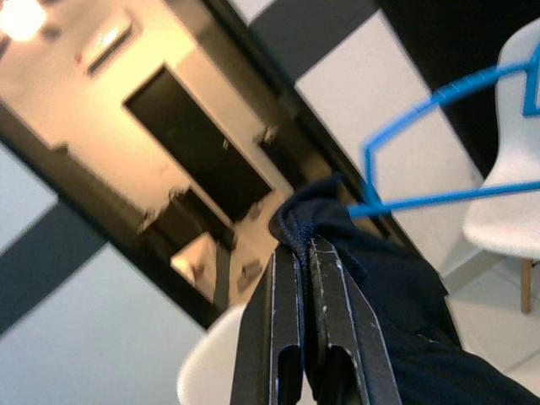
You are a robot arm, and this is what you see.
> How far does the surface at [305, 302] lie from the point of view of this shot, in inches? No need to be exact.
The depth is 3 inches.
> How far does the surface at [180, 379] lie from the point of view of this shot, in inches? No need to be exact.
The depth is 27 inches.
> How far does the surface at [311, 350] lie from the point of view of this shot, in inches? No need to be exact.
The depth is 3 inches.
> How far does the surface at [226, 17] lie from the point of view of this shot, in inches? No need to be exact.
The depth is 38 inches.
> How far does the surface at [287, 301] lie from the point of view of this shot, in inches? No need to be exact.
The depth is 3 inches.
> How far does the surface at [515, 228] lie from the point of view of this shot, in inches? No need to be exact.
The depth is 32 inches.
